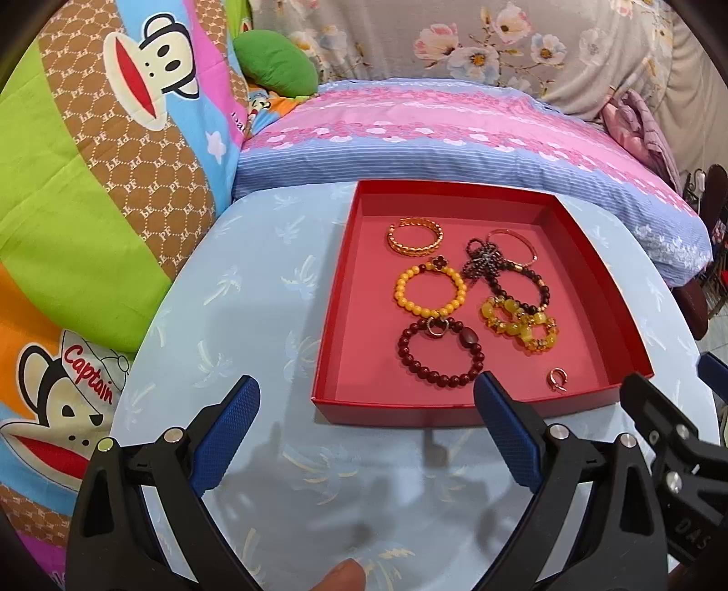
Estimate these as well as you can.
**Find which of pixel [299, 266] and pixel [336, 448] lies farther from the camera.**
Probably pixel [299, 266].

**How much distance lies between pixel [576, 226] and pixel [366, 298], point to point (centimetres)?**
I get 22.9 centimetres.

**What is the range offset of pixel [244, 165] behind pixel [576, 226] (centimetres)?**
Approximately 20.6 centimetres.

**Camera distance of pixel [366, 298] (centimetres)?**
The camera is 24.2 centimetres from pixel [366, 298].

**Next: pixel [279, 310] or pixel [398, 373], which is closer to the camera?**
It's pixel [398, 373].

**If you stretched a string from pixel [398, 373] straight to pixel [279, 310], how long would it be (centimetres)?**
Somewhere around 11.9 centimetres.

